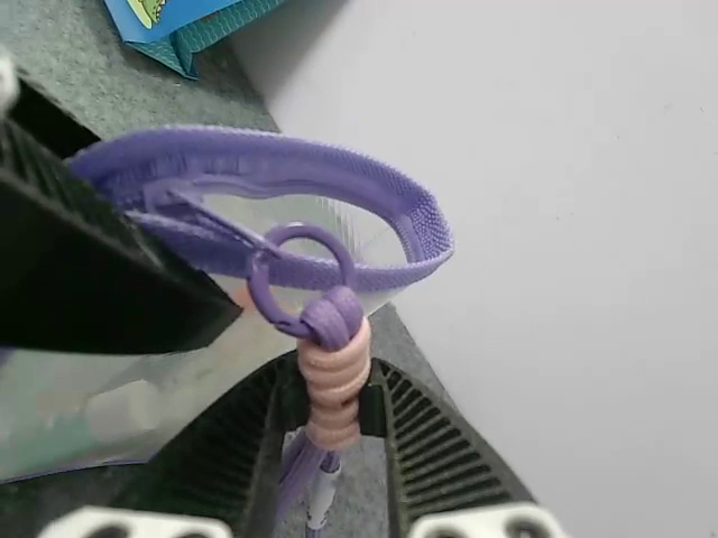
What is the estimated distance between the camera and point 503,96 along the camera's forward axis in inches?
17.24

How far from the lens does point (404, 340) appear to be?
0.461 meters

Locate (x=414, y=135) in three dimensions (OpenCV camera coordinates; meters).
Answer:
(0.045, -0.132, 0.493)

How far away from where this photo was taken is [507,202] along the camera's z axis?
455 mm

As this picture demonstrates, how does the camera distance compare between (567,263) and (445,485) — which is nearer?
(445,485)

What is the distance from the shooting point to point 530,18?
1.360 feet

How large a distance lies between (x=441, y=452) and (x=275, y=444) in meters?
0.033

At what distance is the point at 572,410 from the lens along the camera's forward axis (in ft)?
1.490

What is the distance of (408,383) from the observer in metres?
0.116

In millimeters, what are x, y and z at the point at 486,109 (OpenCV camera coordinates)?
(104, -142, 448)

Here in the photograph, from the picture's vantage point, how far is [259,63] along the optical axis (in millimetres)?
587

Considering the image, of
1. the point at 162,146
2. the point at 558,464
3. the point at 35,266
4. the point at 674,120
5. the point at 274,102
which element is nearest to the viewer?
the point at 35,266

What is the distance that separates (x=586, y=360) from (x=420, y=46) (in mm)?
320

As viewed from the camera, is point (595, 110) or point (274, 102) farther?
point (274, 102)

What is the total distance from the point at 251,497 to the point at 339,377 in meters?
0.037

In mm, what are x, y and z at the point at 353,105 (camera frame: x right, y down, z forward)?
(-15, -171, 526)

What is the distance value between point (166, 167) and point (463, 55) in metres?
0.400

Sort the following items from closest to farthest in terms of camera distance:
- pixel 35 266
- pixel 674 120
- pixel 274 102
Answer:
pixel 35 266 < pixel 674 120 < pixel 274 102

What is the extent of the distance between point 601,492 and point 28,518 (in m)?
0.434

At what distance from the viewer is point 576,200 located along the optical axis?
42.1 centimetres

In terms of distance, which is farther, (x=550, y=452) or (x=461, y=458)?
(x=550, y=452)

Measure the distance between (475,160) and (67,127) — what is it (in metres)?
0.394

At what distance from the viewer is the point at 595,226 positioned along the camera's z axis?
417mm
